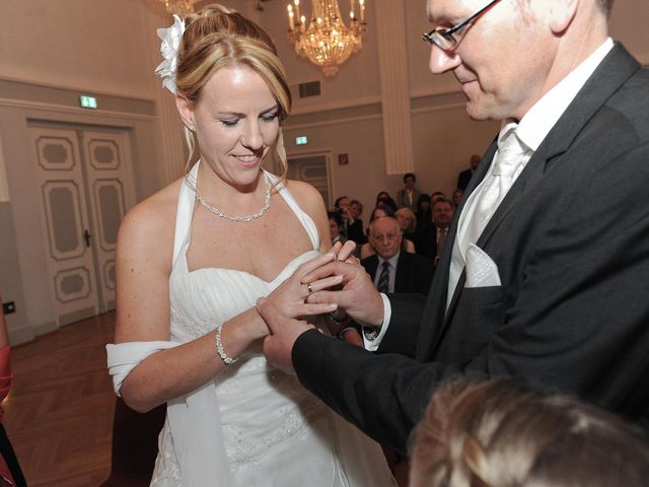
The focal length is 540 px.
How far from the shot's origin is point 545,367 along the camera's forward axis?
0.91m

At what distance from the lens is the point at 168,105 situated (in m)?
9.98

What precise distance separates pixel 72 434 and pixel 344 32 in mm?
6992

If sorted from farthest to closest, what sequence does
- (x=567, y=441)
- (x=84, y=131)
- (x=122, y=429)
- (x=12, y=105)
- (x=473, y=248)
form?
(x=84, y=131) > (x=12, y=105) > (x=122, y=429) > (x=473, y=248) > (x=567, y=441)

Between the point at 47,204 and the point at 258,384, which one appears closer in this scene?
the point at 258,384

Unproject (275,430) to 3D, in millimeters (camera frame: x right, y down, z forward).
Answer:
(-154, 588, 1689)

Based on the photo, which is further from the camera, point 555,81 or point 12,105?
point 12,105

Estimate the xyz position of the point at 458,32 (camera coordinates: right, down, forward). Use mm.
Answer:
(292, -458, 1170)

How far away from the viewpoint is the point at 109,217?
9039mm

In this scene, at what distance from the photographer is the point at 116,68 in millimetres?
9148

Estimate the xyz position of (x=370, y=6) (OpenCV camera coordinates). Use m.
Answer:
(1.07, -5.49, 12.48)

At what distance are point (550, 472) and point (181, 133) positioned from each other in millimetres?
10241

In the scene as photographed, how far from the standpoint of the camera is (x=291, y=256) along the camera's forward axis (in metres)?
1.82

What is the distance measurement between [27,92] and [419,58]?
810 cm

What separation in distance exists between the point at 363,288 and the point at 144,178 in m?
8.74

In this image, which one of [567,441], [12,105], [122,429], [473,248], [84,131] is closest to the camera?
[567,441]

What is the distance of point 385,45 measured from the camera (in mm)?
12320

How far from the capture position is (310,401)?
175 cm

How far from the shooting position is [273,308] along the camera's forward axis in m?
1.42

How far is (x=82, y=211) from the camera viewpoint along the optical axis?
28.1 feet

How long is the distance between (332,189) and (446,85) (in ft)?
12.1

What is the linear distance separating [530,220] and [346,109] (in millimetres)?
12532

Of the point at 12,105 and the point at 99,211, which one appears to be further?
the point at 99,211
